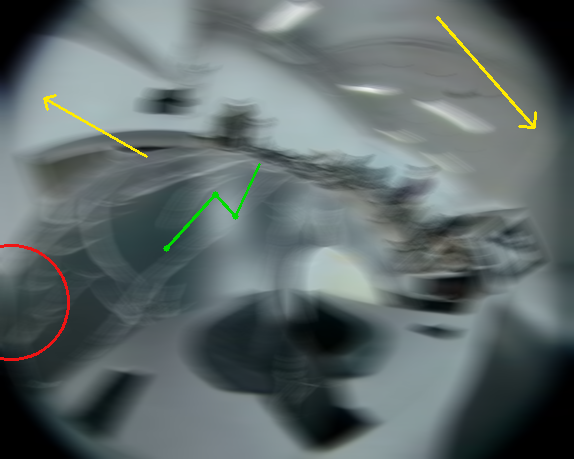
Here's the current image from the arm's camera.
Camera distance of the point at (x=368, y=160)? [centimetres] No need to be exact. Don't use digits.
Five hundred fifty-one centimetres.
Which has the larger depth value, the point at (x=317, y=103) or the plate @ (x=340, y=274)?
The point at (x=317, y=103).
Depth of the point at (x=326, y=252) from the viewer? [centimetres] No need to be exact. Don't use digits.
Nineteen centimetres.
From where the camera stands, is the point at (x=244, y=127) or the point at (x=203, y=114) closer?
The point at (x=244, y=127).
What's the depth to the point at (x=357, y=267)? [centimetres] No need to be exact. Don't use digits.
Nineteen centimetres.
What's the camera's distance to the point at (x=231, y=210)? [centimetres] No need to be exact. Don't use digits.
Twenty centimetres.
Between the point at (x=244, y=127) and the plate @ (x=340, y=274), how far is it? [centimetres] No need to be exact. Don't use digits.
Two hundred fifty-two centimetres.
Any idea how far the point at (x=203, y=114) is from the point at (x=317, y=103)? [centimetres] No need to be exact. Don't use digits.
Three hundred sixty centimetres.
